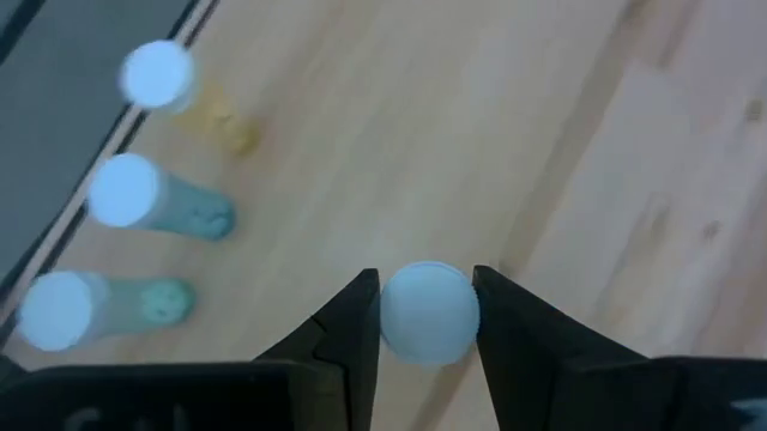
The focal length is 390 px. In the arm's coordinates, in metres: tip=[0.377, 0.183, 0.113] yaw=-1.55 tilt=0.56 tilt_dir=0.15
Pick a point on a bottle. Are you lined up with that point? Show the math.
Bottle: pixel (428, 313)
Where the gripper would land: (423, 286)
Gap right in the image ≈ 0.001 m
Gap up in the image ≈ -0.007 m
Image right, in the arm's axes = (cos(yaw), sin(yaw)) = (cos(-1.55), sin(-1.55)) = (0.021, -1.000)
Image up, in the arm's axes = (-sin(yaw), cos(yaw)) = (1.000, 0.021)
Move = gap right × image right + gap up × image up = 0.001 × (0.021, -1.000) + (-0.007) × (1.000, 0.021) = (-0.007, -0.001) m
Target = tip + move = (0.377, 0.183) + (-0.007, -0.001) = (0.370, 0.182) m
Length of the move = √((-0.007)² + (-0.001)²) = 0.007 m
Lined up (within 0.02 m)? 0.007 < 0.02, so yes
